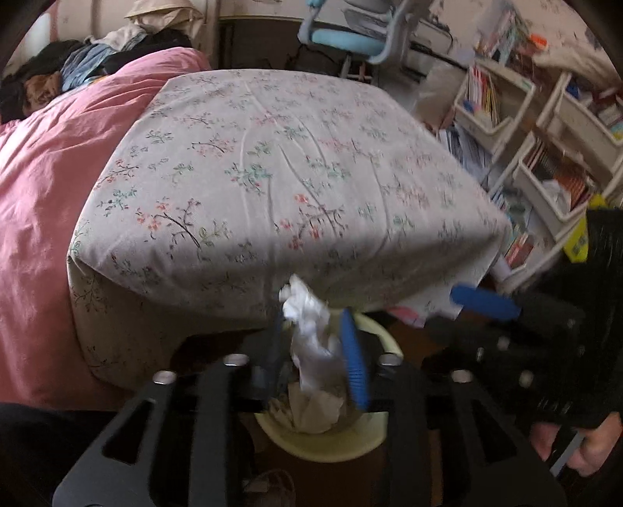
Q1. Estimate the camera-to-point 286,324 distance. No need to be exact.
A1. 0.11 m

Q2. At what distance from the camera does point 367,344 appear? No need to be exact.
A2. 0.09 m

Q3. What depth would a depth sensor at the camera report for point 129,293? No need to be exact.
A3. 0.21 m

